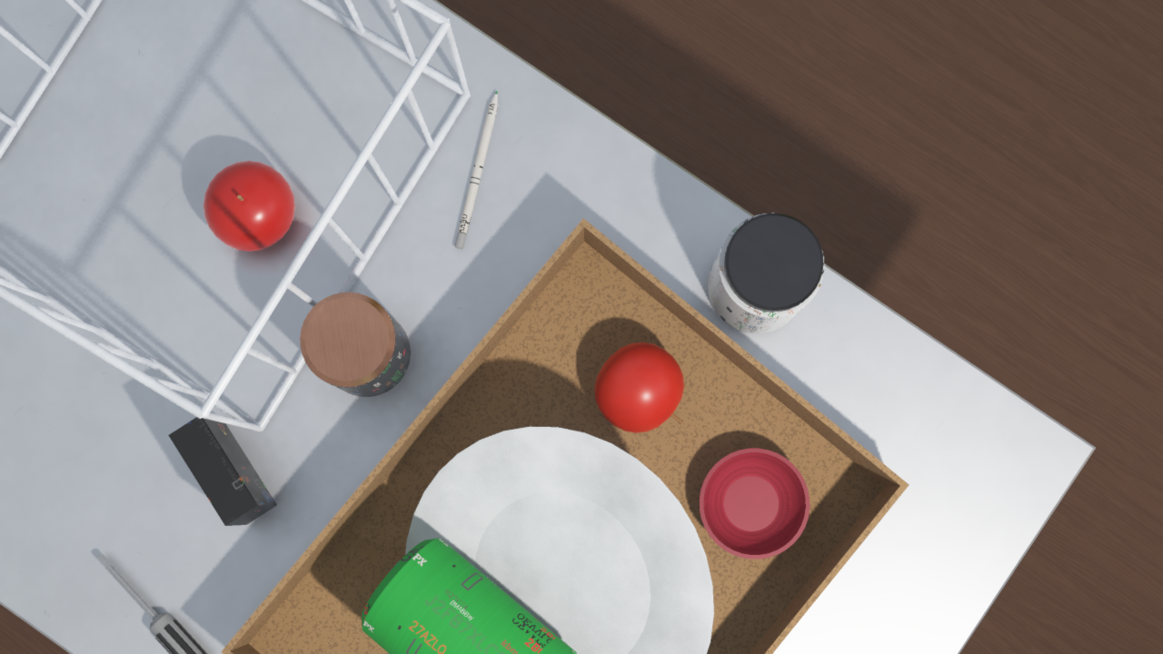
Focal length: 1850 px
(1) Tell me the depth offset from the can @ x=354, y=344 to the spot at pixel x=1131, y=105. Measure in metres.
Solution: 0.81 m
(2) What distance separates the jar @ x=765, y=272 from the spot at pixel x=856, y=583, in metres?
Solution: 0.27 m
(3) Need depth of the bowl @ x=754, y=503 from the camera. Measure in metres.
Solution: 1.38 m
